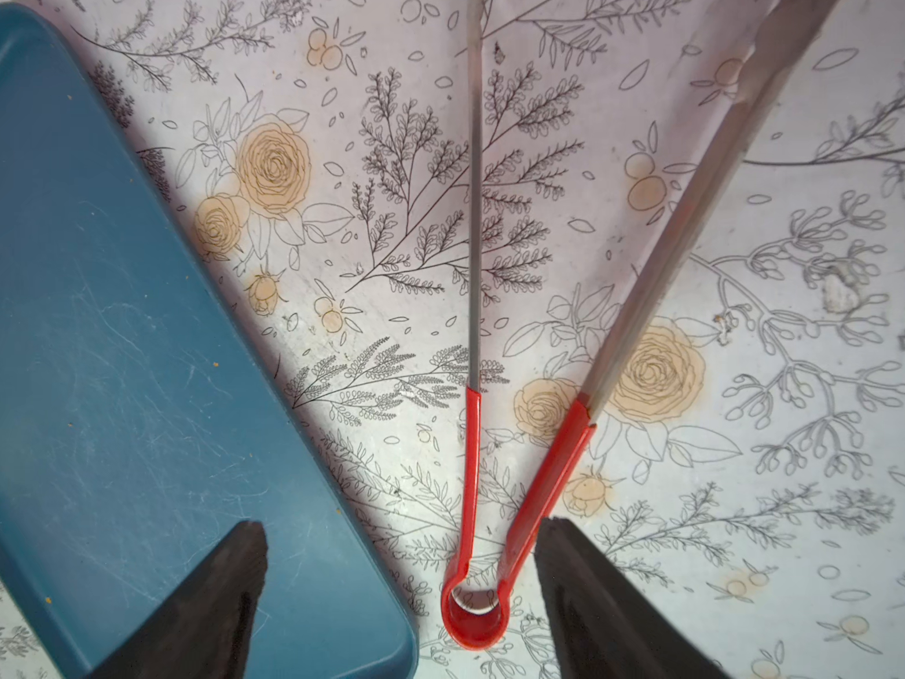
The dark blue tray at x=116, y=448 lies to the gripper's left.
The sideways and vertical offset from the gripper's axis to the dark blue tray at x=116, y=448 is 0.17 meters to the left and 0.08 meters down.
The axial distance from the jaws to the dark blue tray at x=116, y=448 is 0.12 meters.
